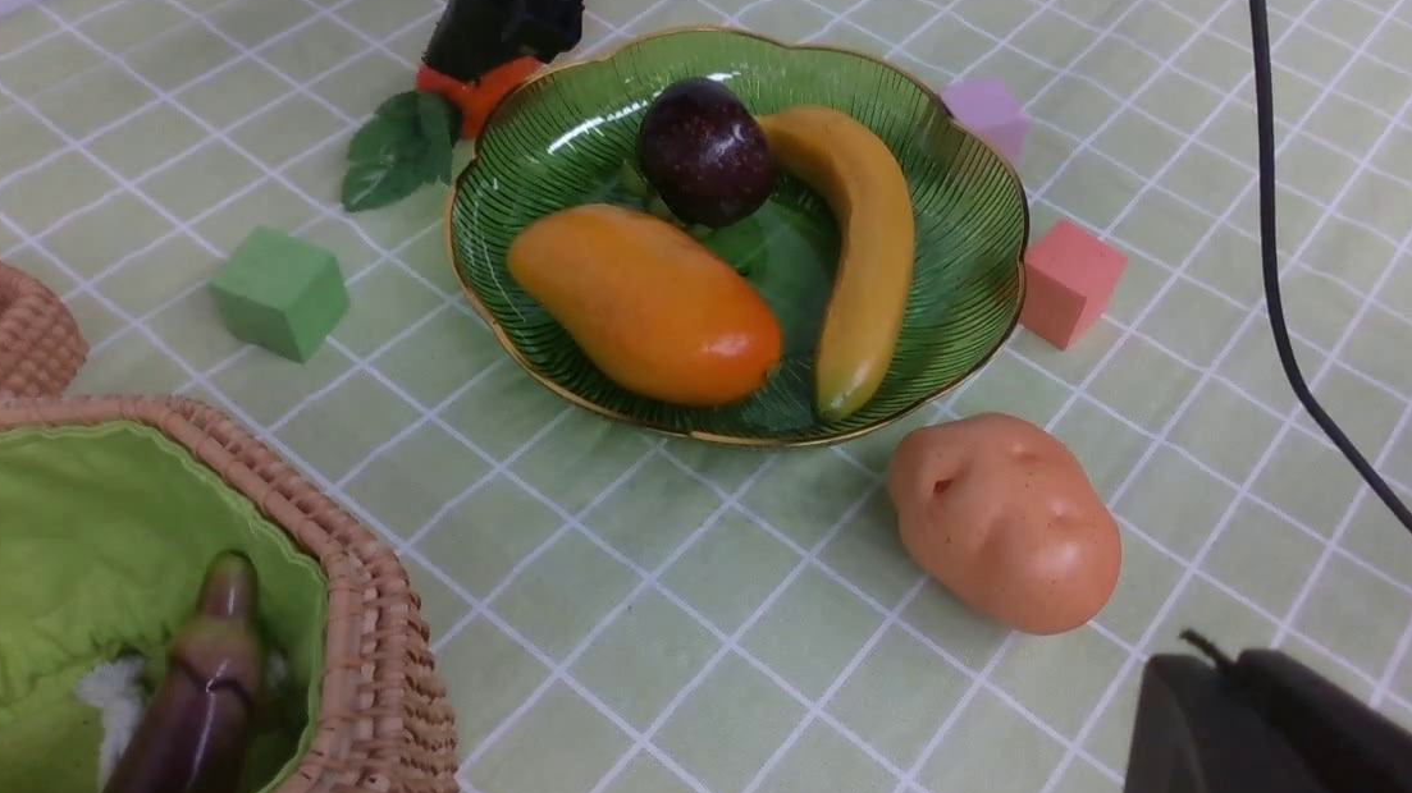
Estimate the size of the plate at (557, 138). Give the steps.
Actual size: about 24.8 cm
Edges: (453, 188), (1024, 289)
Apparent size = sqrt((1024 - 453)^2 + (289 - 188)^2) = 580 px
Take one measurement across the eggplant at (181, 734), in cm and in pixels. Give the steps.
Actual size: about 3.0 cm
Edges: (143, 717), (243, 763)
Apparent size = sqrt((243 - 143)^2 + (763 - 717)^2) = 110 px
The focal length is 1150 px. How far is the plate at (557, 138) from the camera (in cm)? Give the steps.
Distance from the camera = focal length * actual size / apparent size = 1150 * 24.8 / 580 = 49.2 cm
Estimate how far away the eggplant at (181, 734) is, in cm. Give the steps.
Distance from the camera = focal length * actual size / apparent size = 1150 * 3.0 / 110 = 31.4 cm
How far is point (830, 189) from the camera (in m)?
0.523
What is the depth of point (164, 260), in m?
0.517
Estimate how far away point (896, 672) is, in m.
0.420
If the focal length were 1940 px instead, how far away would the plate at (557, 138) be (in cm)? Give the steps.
Distance from the camera = focal length * actual size / apparent size = 1940 * 24.8 / 580 = 83.0 cm
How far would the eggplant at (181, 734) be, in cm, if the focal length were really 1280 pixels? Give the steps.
Distance from the camera = focal length * actual size / apparent size = 1280 * 3.0 / 110 = 34.9 cm
